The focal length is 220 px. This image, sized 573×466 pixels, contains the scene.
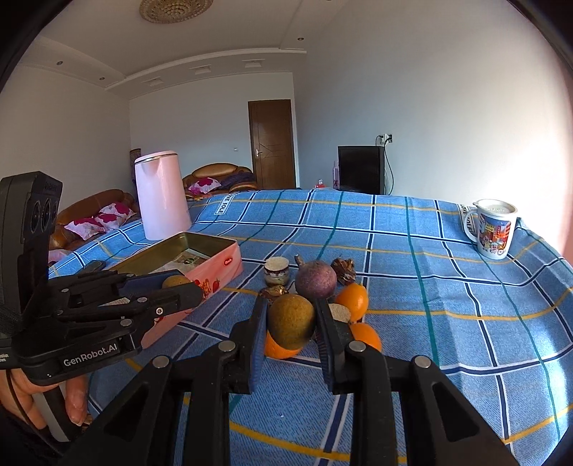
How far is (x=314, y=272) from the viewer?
232 millimetres

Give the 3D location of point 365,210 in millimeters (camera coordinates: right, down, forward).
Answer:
(166, -79, 458)

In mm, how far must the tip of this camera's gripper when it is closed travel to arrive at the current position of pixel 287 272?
149

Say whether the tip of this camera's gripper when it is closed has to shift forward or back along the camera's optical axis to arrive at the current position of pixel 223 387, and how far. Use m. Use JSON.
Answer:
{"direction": "back", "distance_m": 0.073}

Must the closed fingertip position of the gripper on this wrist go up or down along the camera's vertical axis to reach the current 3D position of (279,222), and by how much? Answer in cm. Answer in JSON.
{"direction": "up", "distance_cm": 9.1}

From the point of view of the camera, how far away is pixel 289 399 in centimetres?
13.8

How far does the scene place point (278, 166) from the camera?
4334mm

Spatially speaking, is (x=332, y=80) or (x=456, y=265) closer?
(x=456, y=265)

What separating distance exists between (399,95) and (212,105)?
3618mm

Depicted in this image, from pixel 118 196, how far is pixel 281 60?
364.4cm

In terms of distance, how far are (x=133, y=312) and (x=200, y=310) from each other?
0.147 meters

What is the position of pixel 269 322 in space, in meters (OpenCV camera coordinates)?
(-0.010, 0.038, 0.107)

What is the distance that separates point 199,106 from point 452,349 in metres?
4.713

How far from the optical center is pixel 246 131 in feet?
12.656

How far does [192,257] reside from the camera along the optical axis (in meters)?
0.365

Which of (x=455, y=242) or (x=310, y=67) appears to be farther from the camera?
(x=310, y=67)

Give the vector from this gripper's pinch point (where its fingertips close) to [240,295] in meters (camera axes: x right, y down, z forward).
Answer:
(-0.061, 0.024, 0.134)

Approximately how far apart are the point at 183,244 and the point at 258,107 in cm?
439.3

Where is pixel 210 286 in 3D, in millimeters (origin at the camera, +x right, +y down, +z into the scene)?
(-100, 50, 265)

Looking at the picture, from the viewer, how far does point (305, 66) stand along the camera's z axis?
2.807 m

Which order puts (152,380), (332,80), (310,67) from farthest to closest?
(310,67) → (332,80) → (152,380)

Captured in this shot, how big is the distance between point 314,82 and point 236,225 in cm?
333.4

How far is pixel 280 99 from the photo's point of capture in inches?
148.15

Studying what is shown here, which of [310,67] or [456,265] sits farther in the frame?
[310,67]

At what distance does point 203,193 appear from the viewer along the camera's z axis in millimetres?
3288

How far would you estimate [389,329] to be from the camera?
19.3cm

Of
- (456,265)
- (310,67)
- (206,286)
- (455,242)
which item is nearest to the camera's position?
(206,286)
